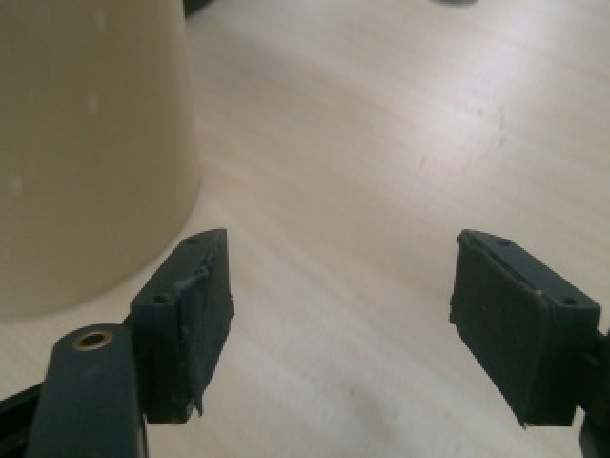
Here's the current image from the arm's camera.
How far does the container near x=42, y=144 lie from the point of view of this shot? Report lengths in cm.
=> 11.7 centimetres
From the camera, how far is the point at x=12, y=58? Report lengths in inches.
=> 3.9 inches
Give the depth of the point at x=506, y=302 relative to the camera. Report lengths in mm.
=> 78 millimetres
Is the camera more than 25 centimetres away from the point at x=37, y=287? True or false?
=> false
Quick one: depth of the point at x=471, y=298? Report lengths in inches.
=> 3.6 inches
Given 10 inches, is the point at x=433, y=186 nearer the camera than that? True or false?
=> true
